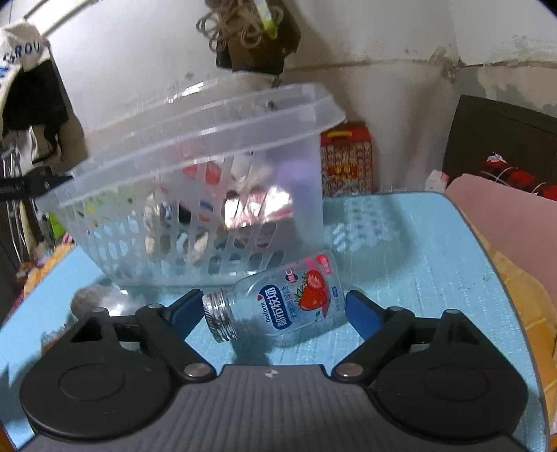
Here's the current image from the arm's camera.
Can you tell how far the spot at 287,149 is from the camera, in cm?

Around 13.5 centimetres.

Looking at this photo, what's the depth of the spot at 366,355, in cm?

Around 6.3 centimetres.

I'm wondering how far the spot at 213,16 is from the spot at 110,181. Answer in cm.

Around 81.4 centimetres.

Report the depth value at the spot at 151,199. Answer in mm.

Around 159 millimetres.

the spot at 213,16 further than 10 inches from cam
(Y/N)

Y.

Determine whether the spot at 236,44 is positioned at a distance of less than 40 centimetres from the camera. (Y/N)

N.

